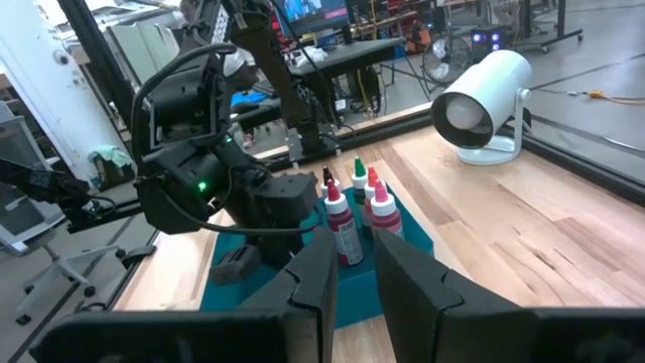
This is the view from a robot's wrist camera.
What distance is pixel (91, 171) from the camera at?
It's 3.758 m away.

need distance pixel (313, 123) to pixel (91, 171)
Approximately 4.003 m.

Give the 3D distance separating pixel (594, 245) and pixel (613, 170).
roughly 0.143 m

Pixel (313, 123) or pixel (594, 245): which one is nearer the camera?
Closer: pixel (594, 245)

